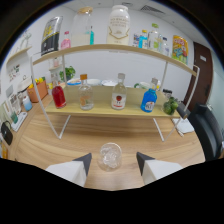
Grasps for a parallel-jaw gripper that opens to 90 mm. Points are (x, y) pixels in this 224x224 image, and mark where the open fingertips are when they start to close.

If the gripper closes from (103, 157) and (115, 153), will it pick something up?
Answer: No

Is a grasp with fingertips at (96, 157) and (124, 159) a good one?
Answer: Yes

